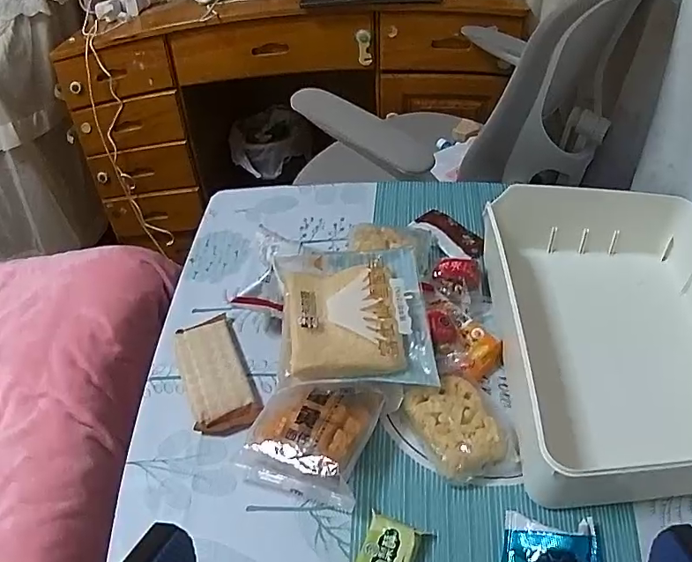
What depth would a depth sensor at the camera report for the blue foil packet? Answer in centimeters. Answer in a sentence.
Answer:
The camera sees the blue foil packet at a depth of 32.7 centimeters.
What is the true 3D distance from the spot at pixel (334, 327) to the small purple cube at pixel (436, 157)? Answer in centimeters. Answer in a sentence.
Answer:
This image doesn't seem to have a small purple cube in it.
Kindly provide the distance between the spot at pixel (174, 388) and the spot at pixel (55, 548). Answer in centimeters. Answer in a sentence.
Answer:
A straight line from the spot at pixel (174, 388) to the spot at pixel (55, 548) would be 28.1 centimeters long.
Give a pixel on the green snack packet, and its distance along the optical axis in centimeters.
Answer:
(385, 559), 34.6 centimeters
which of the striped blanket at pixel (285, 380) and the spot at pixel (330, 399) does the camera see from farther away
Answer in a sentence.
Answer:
I don't see the striped blanket anywhere in the frame.
Where in the image can you see a white bin?
Answer:
(650, 343)
What is the depth value of the spot at pixel (669, 511)? Answer in centimeters. Answer in a sentence.
Answer:
Relative to the camera, the spot at pixel (669, 511) sits at a depth of 35.7 centimeters.
Can you see a pink blanket?
Answer:
Yes
